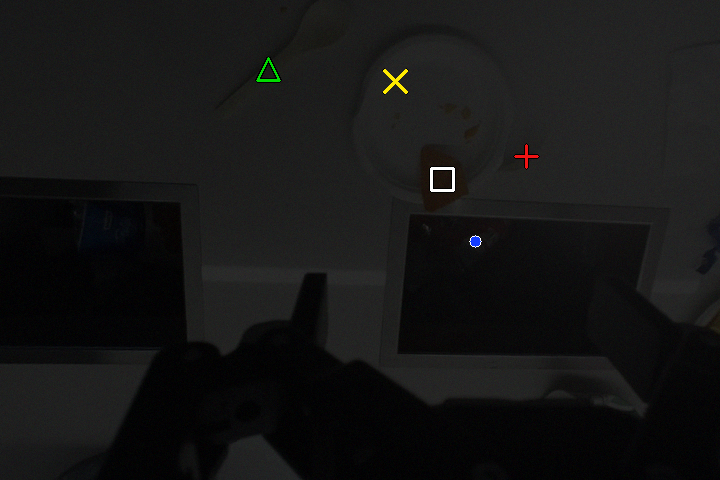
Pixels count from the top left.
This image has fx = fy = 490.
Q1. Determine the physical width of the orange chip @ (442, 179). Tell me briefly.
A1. 41 millimetres, roughly.

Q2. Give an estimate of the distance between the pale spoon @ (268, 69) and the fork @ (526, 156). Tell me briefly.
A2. Roughly 251 millimetres.

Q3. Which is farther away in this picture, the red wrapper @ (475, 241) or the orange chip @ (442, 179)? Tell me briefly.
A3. The red wrapper, it's more distant.

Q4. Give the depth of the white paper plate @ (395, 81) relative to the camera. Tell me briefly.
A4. 442 millimetres or so.

